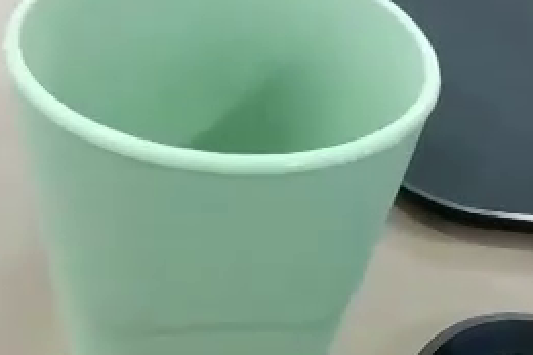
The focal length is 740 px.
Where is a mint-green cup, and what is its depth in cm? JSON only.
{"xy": [228, 101], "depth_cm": 20.3}
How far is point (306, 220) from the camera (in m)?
0.129
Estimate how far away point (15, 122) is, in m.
0.370
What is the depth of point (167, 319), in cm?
14.4
